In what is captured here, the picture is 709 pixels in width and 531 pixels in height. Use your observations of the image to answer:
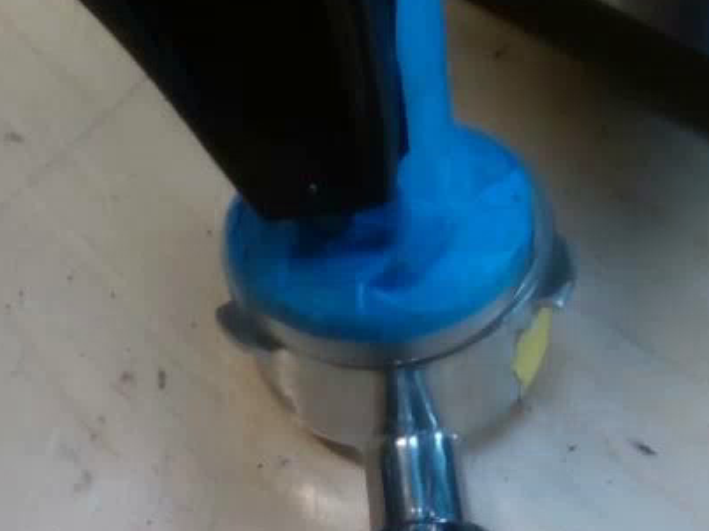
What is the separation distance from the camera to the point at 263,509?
0.667 ft

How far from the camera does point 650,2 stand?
0.239 metres

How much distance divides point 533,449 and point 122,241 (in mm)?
101

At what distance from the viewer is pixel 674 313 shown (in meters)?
0.227

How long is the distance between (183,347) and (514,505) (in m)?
0.075

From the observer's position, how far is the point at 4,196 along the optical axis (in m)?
0.249

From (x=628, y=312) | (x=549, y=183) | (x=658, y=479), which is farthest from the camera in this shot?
(x=549, y=183)

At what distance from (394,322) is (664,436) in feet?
0.247

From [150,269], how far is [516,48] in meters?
0.107

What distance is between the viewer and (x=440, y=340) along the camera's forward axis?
17.0 cm

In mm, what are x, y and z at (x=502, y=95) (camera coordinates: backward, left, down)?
(-264, -35, -41)

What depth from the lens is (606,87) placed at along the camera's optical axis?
0.265 m

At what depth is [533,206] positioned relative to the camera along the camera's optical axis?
178 millimetres

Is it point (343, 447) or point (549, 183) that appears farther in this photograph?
point (549, 183)

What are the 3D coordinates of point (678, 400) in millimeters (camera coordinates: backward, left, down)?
(-216, -64, 27)

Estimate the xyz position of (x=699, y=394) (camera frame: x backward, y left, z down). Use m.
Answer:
(-0.216, -0.069, 0.026)

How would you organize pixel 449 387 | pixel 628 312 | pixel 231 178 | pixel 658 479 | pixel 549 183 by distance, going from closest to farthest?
pixel 231 178
pixel 449 387
pixel 658 479
pixel 628 312
pixel 549 183

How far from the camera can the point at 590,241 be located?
0.782 ft

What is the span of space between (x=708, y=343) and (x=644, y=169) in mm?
47

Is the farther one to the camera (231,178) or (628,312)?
(628,312)

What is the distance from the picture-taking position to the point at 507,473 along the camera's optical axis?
0.679 feet

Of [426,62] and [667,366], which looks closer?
[426,62]

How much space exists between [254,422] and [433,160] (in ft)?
0.261
